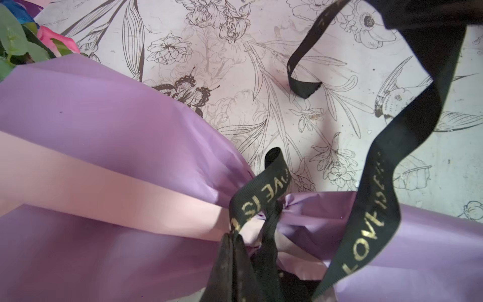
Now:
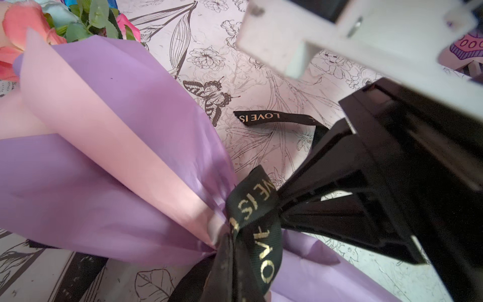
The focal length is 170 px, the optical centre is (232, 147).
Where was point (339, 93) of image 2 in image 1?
[335, 44]
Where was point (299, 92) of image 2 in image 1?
[287, 57]
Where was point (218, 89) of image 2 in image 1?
[192, 85]
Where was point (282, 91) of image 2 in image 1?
[267, 63]
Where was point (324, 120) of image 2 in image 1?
[323, 84]
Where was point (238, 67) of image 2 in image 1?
[209, 49]
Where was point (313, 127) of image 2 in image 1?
[313, 98]
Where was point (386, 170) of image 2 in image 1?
moved
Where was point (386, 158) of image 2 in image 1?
moved
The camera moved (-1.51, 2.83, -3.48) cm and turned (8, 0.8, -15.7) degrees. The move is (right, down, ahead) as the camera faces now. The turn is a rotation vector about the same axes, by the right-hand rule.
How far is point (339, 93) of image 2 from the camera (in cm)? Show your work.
Same point in image 1: (335, 44)
Lens distortion: small, but non-square pixels can throw off triangulation
Depth by eye ≈ 28.4 cm
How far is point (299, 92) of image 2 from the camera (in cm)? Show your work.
Same point in image 1: (287, 57)
Lens distortion: small, but non-square pixels can throw off triangulation
Depth by eye ≈ 27.6 cm
